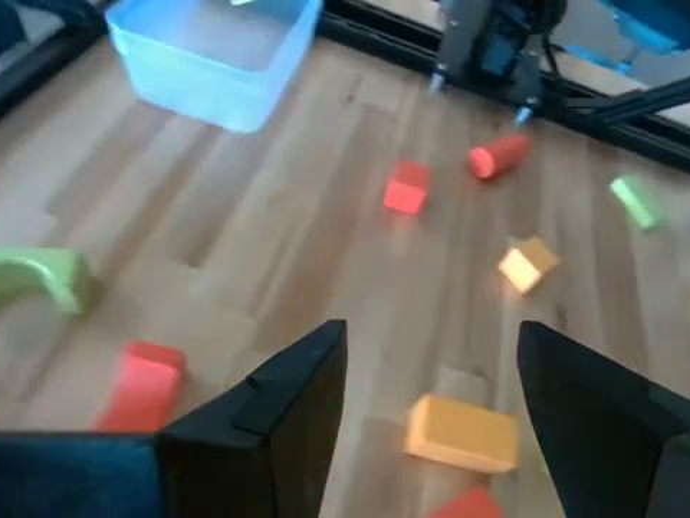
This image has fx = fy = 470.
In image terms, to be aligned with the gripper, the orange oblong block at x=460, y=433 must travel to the left.
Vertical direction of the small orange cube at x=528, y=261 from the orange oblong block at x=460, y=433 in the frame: up
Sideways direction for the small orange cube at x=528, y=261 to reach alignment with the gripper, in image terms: left.
